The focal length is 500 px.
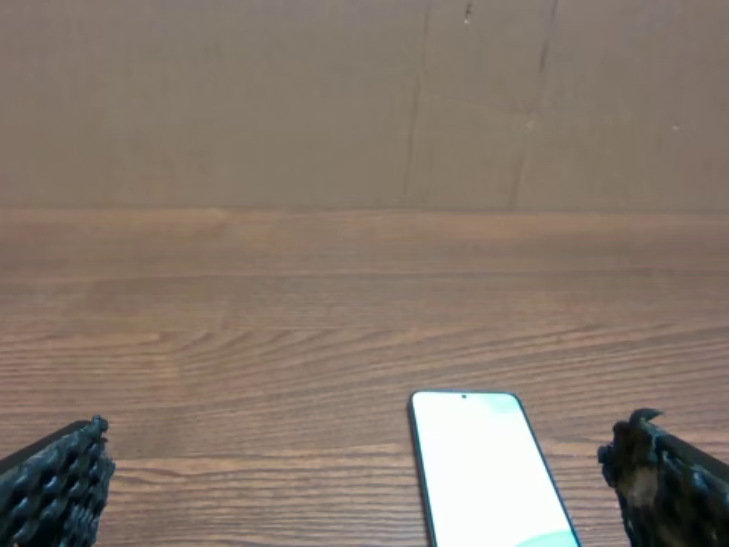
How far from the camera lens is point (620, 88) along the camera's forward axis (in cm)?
60.0

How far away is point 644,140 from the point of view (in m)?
0.64

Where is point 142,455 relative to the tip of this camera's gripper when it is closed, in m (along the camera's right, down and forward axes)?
(-0.127, 0.073, 0.190)

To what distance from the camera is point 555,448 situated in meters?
0.32

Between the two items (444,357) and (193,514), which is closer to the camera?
(193,514)

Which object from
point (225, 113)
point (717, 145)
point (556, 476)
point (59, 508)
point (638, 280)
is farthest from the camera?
point (717, 145)

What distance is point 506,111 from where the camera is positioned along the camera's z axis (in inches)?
23.43

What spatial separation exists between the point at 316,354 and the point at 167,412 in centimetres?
11.4

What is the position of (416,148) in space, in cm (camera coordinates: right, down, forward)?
(6.3, -15.2, 60.1)

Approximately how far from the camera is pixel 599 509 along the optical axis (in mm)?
279

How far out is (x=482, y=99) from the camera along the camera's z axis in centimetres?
58.4

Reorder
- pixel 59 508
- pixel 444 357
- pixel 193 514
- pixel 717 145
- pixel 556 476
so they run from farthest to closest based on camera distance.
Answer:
pixel 717 145 → pixel 444 357 → pixel 556 476 → pixel 193 514 → pixel 59 508

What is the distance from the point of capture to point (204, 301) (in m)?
0.43

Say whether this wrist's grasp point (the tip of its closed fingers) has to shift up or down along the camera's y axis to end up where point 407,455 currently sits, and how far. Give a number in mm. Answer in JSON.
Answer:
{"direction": "down", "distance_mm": 77}

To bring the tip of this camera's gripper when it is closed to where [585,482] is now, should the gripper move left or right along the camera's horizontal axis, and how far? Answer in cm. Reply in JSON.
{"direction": "right", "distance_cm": 13.5}

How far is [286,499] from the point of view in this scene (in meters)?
0.27

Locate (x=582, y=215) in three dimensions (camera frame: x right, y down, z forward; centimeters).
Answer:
(28.3, -7.6, 65.2)

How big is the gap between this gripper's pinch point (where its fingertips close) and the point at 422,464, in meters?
0.22

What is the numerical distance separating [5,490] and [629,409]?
37.4 centimetres

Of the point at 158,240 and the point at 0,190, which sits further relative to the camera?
the point at 0,190

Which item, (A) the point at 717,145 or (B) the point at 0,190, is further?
(A) the point at 717,145

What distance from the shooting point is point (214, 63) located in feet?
1.72

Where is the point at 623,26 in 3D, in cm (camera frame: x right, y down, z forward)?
(29.2, -27.9, 56.5)

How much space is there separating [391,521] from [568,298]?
29.7 cm

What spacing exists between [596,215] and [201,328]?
0.52m

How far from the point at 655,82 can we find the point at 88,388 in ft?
2.23

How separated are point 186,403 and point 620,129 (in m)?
0.59
